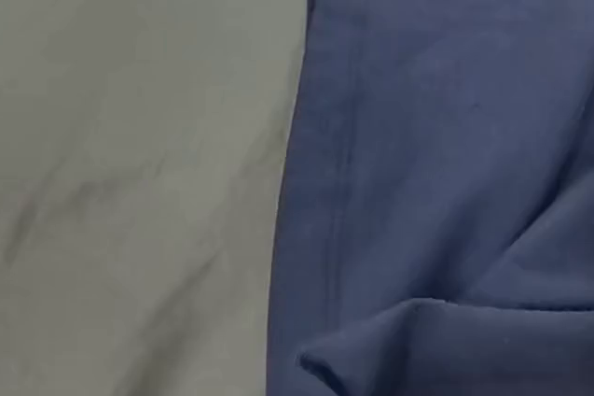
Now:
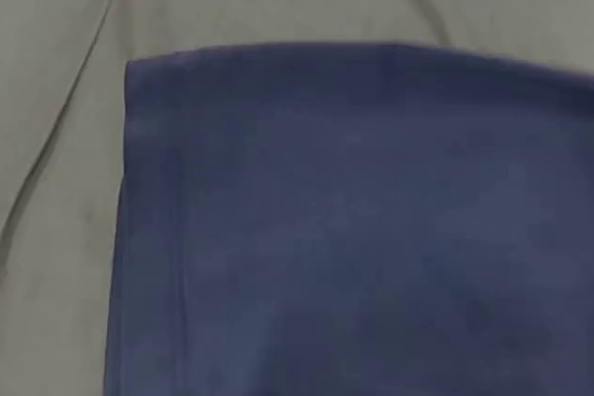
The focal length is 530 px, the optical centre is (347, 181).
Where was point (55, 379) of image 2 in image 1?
out of view
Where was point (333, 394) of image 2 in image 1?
out of view
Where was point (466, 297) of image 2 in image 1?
out of view
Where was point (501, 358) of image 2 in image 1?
out of view
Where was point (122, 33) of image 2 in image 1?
out of view
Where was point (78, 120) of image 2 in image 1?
out of view
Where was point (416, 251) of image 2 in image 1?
out of view
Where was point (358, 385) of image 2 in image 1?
out of view
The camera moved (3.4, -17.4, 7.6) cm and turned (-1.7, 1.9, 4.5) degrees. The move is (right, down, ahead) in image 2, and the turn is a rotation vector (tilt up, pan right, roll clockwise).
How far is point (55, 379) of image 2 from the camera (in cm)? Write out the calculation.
Same point in image 1: out of view, so can't triangulate
Depth by eye ≈ 13.9 cm
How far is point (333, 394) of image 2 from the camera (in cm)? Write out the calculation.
Same point in image 1: out of view, so can't triangulate
Depth by eye ≈ 14.5 cm
